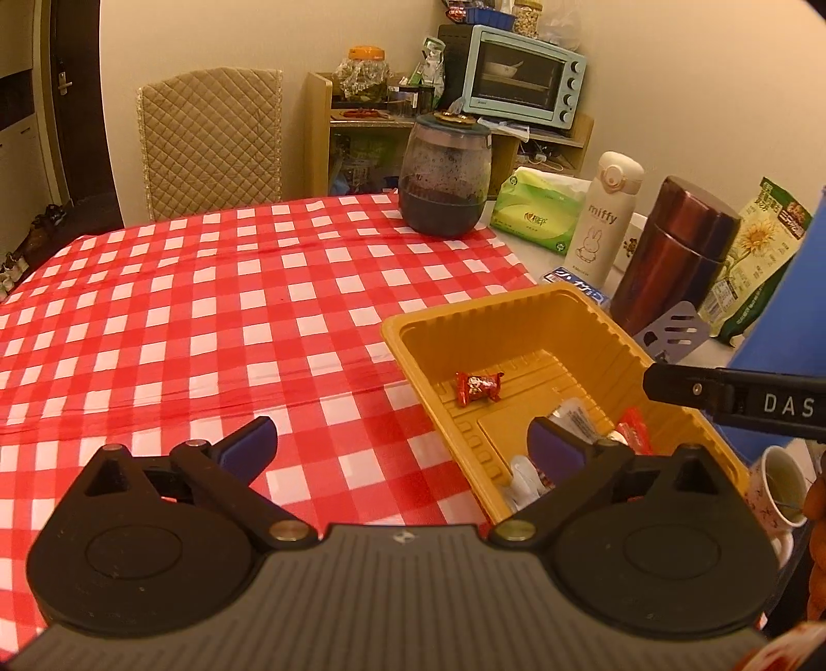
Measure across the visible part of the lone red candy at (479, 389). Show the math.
True size ≈ 3.7 cm
Edge pixels: (456, 390), (500, 389)
Apparent size = √((500 − 456)² + (390 − 389)²) = 44 px
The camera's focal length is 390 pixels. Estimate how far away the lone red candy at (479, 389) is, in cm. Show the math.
Distance from the camera = focal length × true size / apparent size = 390 × 3.7 / 44 = 32.8 cm
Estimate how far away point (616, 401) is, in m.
0.307
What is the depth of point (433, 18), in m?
1.011
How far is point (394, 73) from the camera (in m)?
1.109
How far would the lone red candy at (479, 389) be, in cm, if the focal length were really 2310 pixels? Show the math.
Distance from the camera = focal length × true size / apparent size = 2310 × 3.7 / 44 = 194.2 cm
